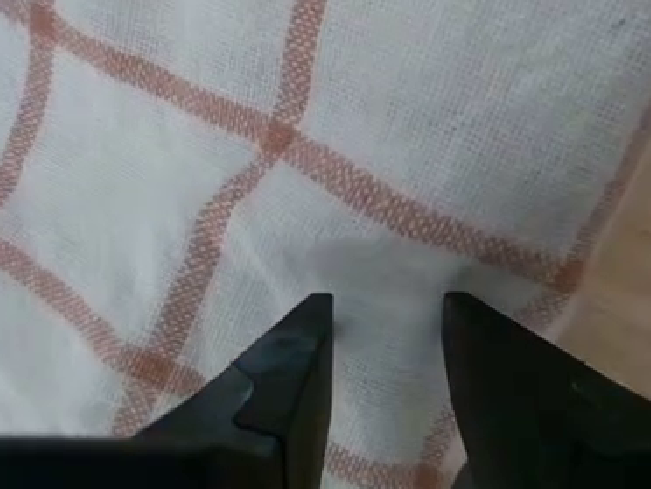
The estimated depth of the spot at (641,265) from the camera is 14.9 centimetres.
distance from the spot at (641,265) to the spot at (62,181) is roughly 15.6 centimetres
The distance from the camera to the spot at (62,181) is 15.1 centimetres.
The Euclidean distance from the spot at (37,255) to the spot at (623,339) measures 16.1 centimetres.
